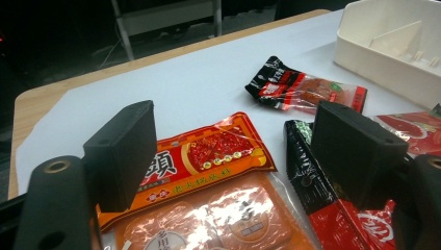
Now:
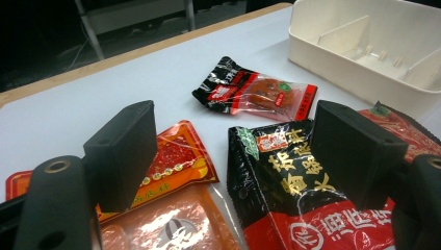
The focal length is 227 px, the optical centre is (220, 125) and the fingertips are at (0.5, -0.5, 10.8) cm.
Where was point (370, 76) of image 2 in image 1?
[426, 79]
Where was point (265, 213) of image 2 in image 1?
[333, 200]
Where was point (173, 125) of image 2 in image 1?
[228, 116]
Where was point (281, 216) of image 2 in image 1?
[349, 205]
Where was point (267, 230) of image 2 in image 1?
[336, 217]
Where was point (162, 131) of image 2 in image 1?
[217, 122]
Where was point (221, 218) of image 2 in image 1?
[284, 203]
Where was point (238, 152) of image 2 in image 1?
[298, 143]
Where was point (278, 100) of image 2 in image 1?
[331, 98]
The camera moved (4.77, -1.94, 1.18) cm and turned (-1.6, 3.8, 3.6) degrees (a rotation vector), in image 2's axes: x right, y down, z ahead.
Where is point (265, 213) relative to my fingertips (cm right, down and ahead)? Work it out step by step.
Match in image 1: (333, 200)
Lens distortion: small
With the camera's turn undone = (333, 200) rotated by (1.6, -3.8, -3.6) degrees = (318, 184)
Disparity in x = 318 - 265 = 53 px
Pixels from centre = 318 - 220 = 98 px
Depth = (focal length * move right - pixels from centre * move ahead) / disparity = (227 * 4.77 - 98 * 1.18) / 53 = (1082.79 - 115.64) / 53 = 967.15 / 53 = 18.2 cm
Right of the camera = (x - centre x) * depth / focal length = (265 - 220) * 18.2 / 227 = 3.6 cm
Down from the camera = (y - centre y) * depth / focal length = (213 - 125) * 18.2 / 227 = 7.1 cm
Offset = (right, down, depth) - fingertips = (3.6, 7.1, 18.2) - (0.5, -0.5, 10.8) = (3.1, 7.6, 7.4) cm
If I closed now, would that point be between the fingertips? no
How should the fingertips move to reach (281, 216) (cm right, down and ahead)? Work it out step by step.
Match in image 1: (349, 205)
Lens distortion: small
With the camera's turn undone = (349, 205) rotated by (1.6, -3.8, -3.6) degrees = (333, 188)
Disparity in x = 333 - 281 = 52 px
Pixels from centre = 333 - 220 = 113 px
Depth = (focal length * move right - pixels from centre * move ahead) / disparity = (227 * 4.77 - 113 * 1.18) / 52 = (1082.79 - 133.34) / 52 = 949.45 / 52 = 18.3 cm
Right of the camera = (x - centre x) * depth / focal length = (281 - 220) * 18.3 / 227 = 4.9 cm
Down from the camera = (y - centre y) * depth / focal length = (216 - 125) * 18.3 / 227 = 7.3 cm
Offset = (right, down, depth) - fingertips = (4.9, 7.3, 18.3) - (0.5, -0.5, 10.8) = (4.4, 7.8, 7.5) cm
If I closed now, would that point be between the fingertips? no
